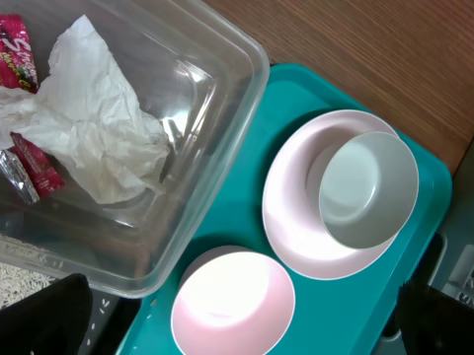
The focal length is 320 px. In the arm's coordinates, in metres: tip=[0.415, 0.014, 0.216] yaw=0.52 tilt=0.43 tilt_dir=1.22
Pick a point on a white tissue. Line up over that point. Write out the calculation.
White tissue: at (83, 119)
Going straight down, the gripper lands at: (166, 173)
Gap right in the picture ≈ -0.063 m
Gap up in the picture ≈ 0.049 m
Picture right, in the arm's axes = (cos(yaw), sin(yaw)) = (cos(0.52), sin(0.52)) = (0.868, 0.497)
Picture up, in the arm's axes = (-sin(yaw), cos(yaw)) = (-0.497, 0.868)
Move = gap right × picture right + gap up × picture up = -0.063 × (0.868, 0.497) + 0.049 × (-0.497, 0.868) = (-0.079, 0.011) m
Target = tip + move = (0.415, 0.014) + (-0.079, 0.011) = (0.336, 0.025) m
Length of the move = √((-0.079)² + 0.011²) = 0.080 m
Lined up already (within 0.02 m)? 0.080 ≥ 0.02, so no
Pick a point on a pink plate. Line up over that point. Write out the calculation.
Pink plate: at (307, 249)
Going straight down, the gripper lands at: (166, 173)
Gap right in the picture ≈ 0.150 m
Gap up in the picture ≈ -0.093 m
Picture right, in the arm's axes = (cos(yaw), sin(yaw)) = (cos(0.52), sin(0.52)) = (0.868, 0.497)
Picture up, in the arm's axes = (-sin(yaw), cos(yaw)) = (-0.497, 0.868)
Move = gap right × picture right + gap up × picture up = 0.150 × (0.868, 0.497) + (-0.093) × (-0.497, 0.868) = (0.176, -0.006) m
Target = tip + move = (0.415, 0.014) + (0.176, -0.006) = (0.591, 0.008) m
Length of the move = √(0.176² + (-0.006)²) = 0.176 m
Lined up already (within 0.02 m)? 0.176 ≥ 0.02, so no
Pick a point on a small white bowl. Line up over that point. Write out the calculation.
Small white bowl: at (235, 300)
Going straight down, the gripper lands at: (166, 173)
Gap right in the picture ≈ 0.065 m
Gap up in the picture ≈ -0.138 m
Picture right, in the arm's axes = (cos(yaw), sin(yaw)) = (cos(0.52), sin(0.52)) = (0.868, 0.497)
Picture up, in the arm's axes = (-sin(yaw), cos(yaw)) = (-0.497, 0.868)
Move = gap right × picture right + gap up × picture up = 0.065 × (0.868, 0.497) + (-0.138) × (-0.497, 0.868) = (0.125, -0.087) m
Target = tip + move = (0.415, 0.014) + (0.125, -0.087) = (0.540, -0.073) m
Length of the move = √(0.125² + (-0.087)²) = 0.152 m
Lined up already (within 0.02 m)? 0.152 ≥ 0.02, so no
